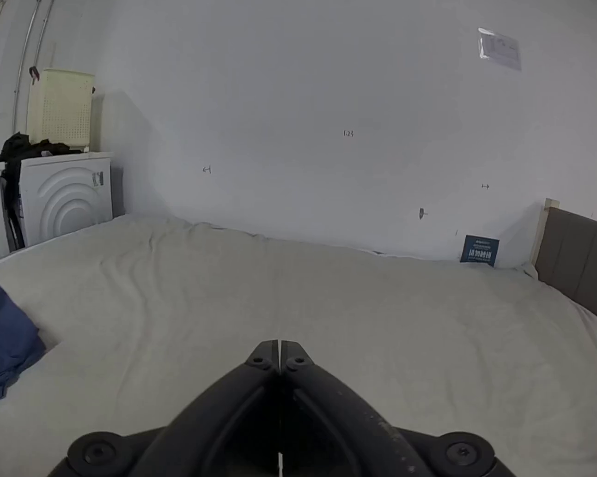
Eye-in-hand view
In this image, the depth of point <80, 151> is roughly 101.8 cm.
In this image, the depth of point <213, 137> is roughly 111.8 cm.
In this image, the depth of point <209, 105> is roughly 107.9 cm.
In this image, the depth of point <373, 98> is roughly 92.4 cm.
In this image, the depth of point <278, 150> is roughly 106.7 cm.
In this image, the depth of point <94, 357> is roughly 32.6 cm.
